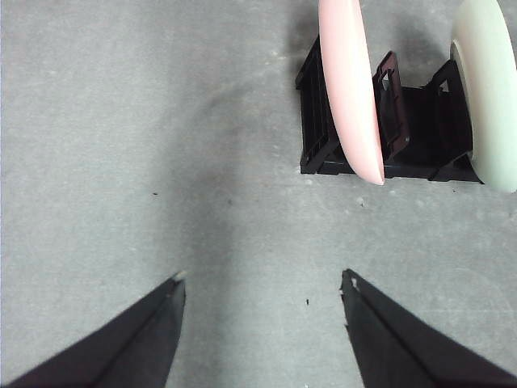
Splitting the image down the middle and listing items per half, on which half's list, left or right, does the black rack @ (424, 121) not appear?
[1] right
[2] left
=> [2] left
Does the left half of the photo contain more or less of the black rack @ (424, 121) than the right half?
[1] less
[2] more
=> [1] less
